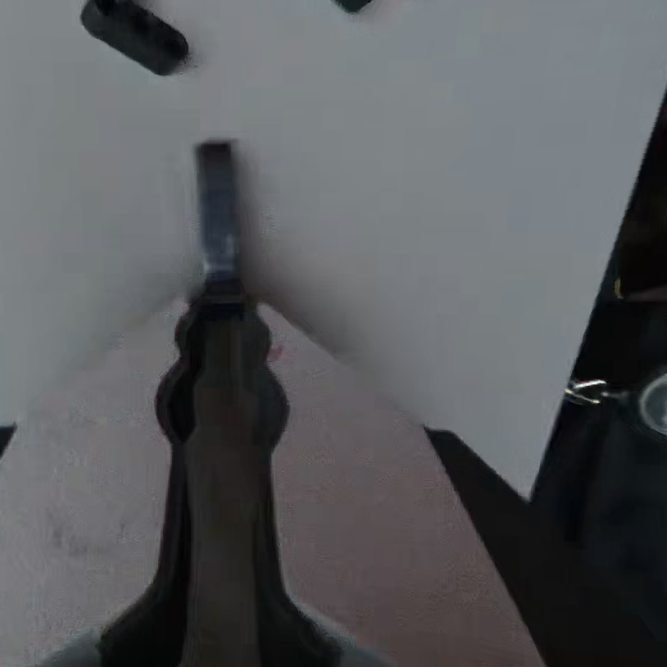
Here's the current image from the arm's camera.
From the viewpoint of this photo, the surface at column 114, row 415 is 3.7 in away.
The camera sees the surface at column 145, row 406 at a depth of 3.8 in.
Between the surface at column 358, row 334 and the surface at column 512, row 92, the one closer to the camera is the surface at column 358, row 334.
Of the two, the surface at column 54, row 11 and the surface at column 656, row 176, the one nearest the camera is the surface at column 54, row 11.
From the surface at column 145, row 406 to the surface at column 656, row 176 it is 18.0 in.
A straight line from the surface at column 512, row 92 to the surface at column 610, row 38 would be 2.8 in long.
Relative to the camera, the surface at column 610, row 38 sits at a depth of 11.3 in.
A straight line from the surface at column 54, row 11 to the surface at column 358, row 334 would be 4.2 in long.
